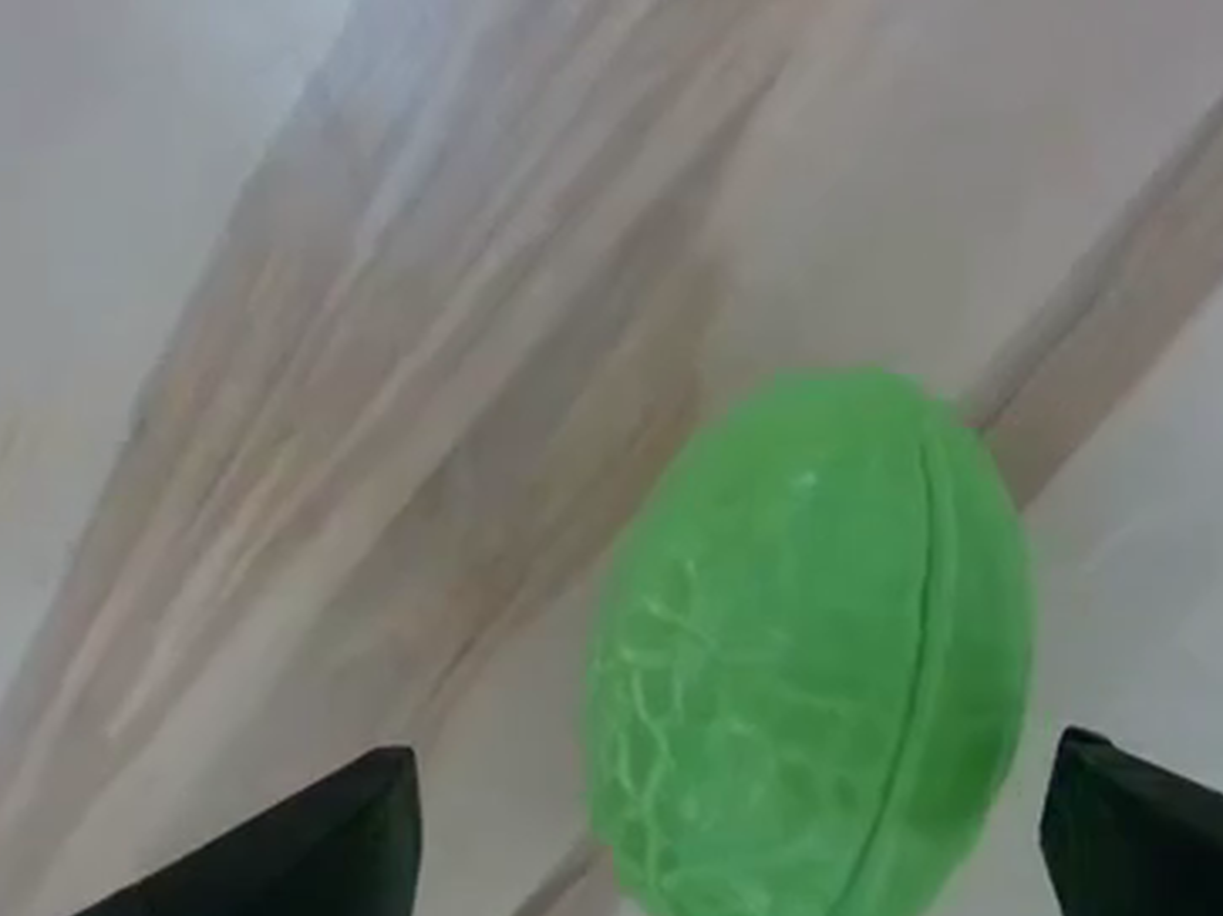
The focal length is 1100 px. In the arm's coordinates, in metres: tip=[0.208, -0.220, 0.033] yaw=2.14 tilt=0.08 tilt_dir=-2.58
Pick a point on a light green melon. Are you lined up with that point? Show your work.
Light green melon: pixel (810, 678)
Going straight down, the gripper lands at: (725, 790)
Offset right in the image ≈ 0.008 m
Offset up in the image ≈ 0.013 m
Image right, in the arm's axes = (cos(yaw), sin(yaw)) = (cos(2.14), sin(2.14)) = (-0.539, 0.842)
Image up, in the arm's axes = (-sin(yaw), cos(yaw)) = (-0.842, -0.539)
Move = offset right × image right + offset up × image up = 0.008 × (-0.539, 0.842) + 0.013 × (-0.842, -0.539) = (-0.015, 0.000) m
Target = tip + move = (0.208, -0.220) + (-0.015, 0.000) = (0.193, -0.220) m
Length of the move = √((-0.015)² + 0.000²) = 0.015 m
Lined up (within 0.02 m)? 0.015 < 0.02, so yes
